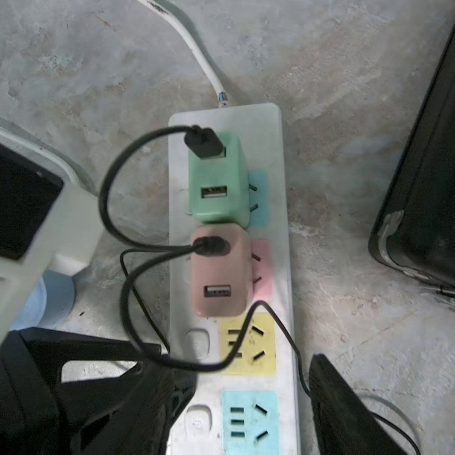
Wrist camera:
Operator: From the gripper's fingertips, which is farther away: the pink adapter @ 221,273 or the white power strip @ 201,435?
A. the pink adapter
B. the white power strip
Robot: B. the white power strip
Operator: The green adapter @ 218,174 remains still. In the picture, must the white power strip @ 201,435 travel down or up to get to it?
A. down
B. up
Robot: B. up
